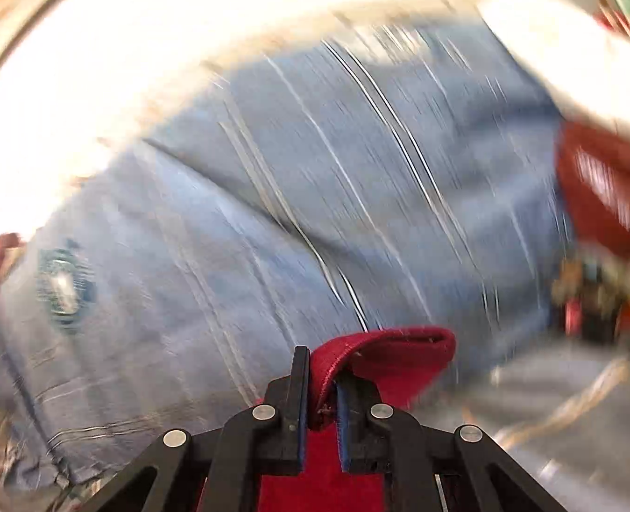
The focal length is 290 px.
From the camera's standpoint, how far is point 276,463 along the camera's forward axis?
0.200 feet

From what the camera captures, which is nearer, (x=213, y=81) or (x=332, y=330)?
(x=332, y=330)

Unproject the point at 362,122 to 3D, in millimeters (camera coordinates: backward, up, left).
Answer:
(-308, 158, -55)

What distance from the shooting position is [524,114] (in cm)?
28.7

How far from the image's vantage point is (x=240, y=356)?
12.02 inches

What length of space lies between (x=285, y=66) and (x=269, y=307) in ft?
1.03

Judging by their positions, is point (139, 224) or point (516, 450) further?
point (139, 224)

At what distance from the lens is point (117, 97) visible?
19.97 inches

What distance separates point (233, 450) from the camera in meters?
0.06

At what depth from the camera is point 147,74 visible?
20.13 inches

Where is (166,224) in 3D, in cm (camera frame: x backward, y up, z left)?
(-31.0, 4.1, 17.7)

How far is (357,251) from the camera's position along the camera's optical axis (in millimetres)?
289

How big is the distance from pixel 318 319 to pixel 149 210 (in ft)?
0.80

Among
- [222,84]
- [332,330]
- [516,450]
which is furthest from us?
[222,84]

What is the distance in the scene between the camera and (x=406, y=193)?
0.30 m

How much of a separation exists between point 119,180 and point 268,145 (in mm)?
217

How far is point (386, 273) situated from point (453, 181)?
139 mm

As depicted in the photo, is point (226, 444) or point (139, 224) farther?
point (139, 224)

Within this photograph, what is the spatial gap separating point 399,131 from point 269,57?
0.694 ft

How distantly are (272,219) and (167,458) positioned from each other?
26.1 centimetres

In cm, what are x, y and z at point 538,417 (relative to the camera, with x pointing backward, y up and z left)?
(-17.5, -14.5, -21.1)

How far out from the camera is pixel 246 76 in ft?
1.08

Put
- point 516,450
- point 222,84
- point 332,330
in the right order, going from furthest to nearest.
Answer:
point 222,84, point 332,330, point 516,450
